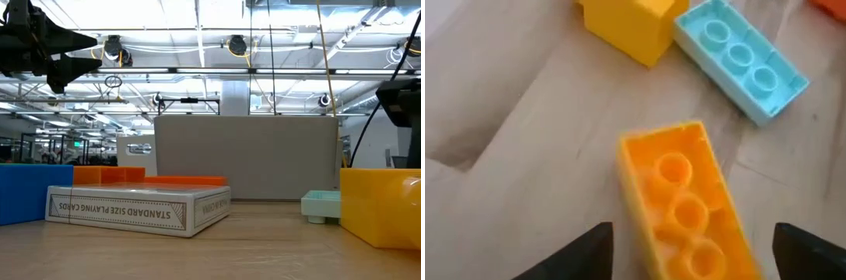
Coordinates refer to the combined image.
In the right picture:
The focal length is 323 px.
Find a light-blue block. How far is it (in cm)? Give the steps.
Position in the image: (740, 58)
Endpoints: (714, 81), (761, 34)
Apparent size = √((761 − 714)² + (81 − 34)²) = 66 px
True size ≈ 3.2 cm
Distance from the camera = focal length × true size / apparent size = 323 × 3.2 / 66 = 15.7 cm
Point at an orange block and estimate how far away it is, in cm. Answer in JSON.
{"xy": [687, 234], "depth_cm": 10.5}
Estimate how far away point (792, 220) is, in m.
0.14
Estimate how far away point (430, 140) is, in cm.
11.9
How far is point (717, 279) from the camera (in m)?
0.10
